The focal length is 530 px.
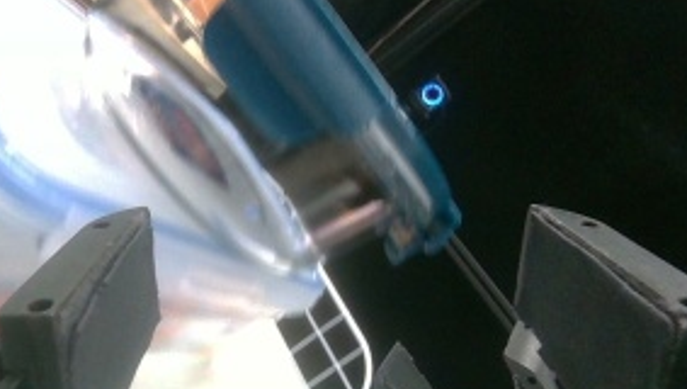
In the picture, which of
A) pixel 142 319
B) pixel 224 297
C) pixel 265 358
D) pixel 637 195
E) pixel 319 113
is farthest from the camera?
pixel 637 195

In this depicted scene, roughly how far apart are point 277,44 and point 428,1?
1.358m

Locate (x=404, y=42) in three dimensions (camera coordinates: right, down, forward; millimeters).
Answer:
(148, -383, 1363)

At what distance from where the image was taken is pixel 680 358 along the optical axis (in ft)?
0.230

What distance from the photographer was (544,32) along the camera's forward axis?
4.497 ft

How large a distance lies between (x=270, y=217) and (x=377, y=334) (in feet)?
3.738

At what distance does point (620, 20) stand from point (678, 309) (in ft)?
4.716

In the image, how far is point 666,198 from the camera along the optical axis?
1.184 metres

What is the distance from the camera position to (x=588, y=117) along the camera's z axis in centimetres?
128.4

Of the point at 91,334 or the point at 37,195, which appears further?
the point at 37,195

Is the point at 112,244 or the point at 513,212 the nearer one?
the point at 112,244

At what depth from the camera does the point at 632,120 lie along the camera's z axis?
49.15 inches

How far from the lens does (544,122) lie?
51.78 inches

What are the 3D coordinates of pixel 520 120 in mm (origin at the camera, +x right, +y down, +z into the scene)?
(426, -179, 1339)

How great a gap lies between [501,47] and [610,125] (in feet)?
1.075

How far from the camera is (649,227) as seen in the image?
1.178 metres

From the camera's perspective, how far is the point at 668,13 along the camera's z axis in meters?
1.264

